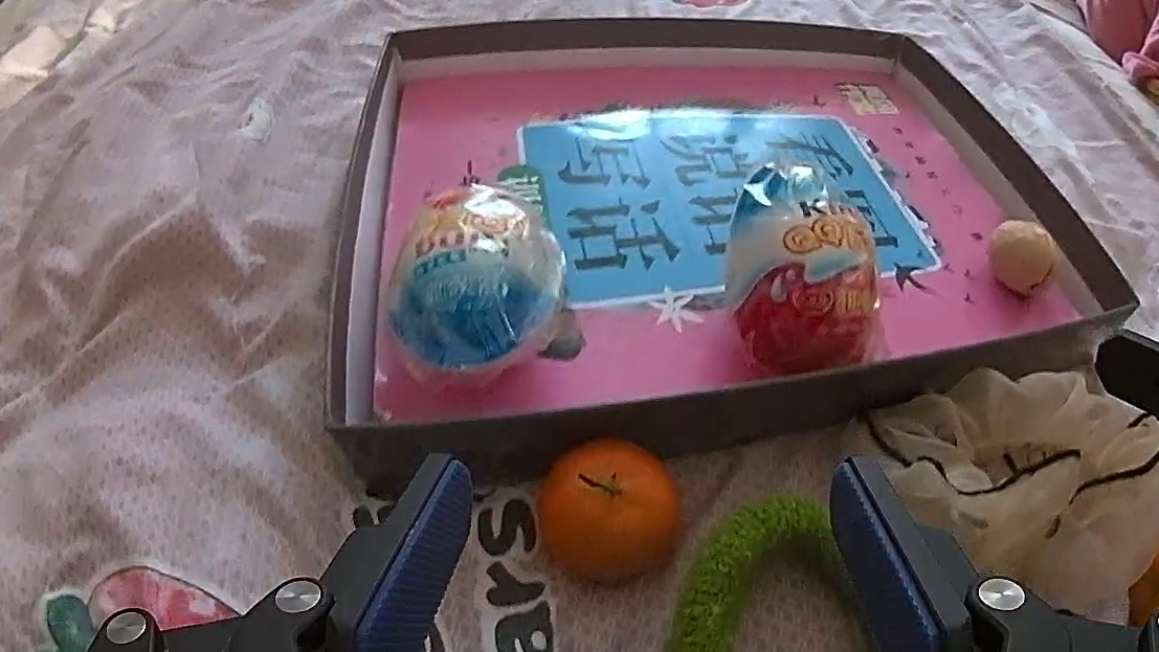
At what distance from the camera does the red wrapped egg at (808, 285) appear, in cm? roughly 18.0 centimeters
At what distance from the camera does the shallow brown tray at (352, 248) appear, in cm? roughly 20.1 centimeters
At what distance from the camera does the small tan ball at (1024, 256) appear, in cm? roughly 23.7 centimeters
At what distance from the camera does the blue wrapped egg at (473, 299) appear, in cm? roughly 16.6 centimeters
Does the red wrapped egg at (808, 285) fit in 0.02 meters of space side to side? no
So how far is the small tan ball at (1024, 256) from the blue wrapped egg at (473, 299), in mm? roughly 213 millimeters
